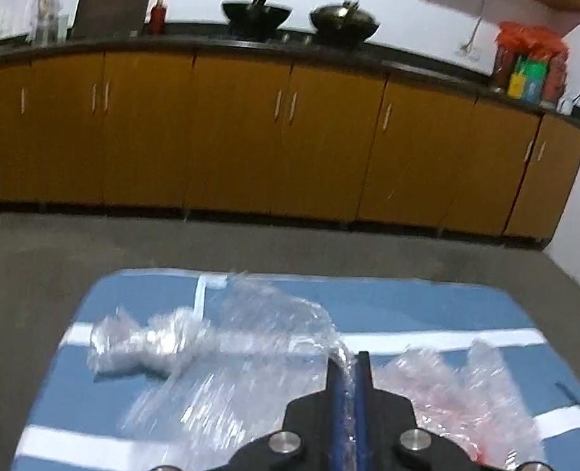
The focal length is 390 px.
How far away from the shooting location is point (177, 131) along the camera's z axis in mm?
1468

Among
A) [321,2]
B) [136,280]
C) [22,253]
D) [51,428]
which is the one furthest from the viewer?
[321,2]

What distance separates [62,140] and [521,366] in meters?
1.723

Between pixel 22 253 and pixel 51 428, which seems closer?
pixel 51 428

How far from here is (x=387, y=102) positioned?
146.5cm

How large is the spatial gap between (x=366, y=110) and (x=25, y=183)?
5.052 ft

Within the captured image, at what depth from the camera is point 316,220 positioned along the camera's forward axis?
177.7 cm

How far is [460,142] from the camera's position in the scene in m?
1.548

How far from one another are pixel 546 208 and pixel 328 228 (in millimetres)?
1151

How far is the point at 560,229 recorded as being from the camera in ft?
5.720

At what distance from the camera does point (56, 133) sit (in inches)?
55.47

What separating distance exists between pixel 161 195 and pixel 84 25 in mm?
1080

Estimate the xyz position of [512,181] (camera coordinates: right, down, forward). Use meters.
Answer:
(1.050, -0.278, 1.638)

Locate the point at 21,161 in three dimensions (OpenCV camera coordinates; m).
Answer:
(-1.229, -0.355, 1.441)

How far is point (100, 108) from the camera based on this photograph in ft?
4.556

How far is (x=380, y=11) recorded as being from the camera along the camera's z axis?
5.781 feet

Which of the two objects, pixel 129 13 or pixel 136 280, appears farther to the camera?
pixel 129 13

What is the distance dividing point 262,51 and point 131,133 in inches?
23.61

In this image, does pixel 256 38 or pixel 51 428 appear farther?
pixel 256 38

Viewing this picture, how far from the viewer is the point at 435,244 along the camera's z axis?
1756 millimetres

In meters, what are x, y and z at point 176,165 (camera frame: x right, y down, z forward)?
(-0.464, -0.288, 1.533)

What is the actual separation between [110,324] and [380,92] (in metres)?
1.395

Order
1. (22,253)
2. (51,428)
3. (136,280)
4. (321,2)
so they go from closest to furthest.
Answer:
(51,428) → (136,280) → (22,253) → (321,2)
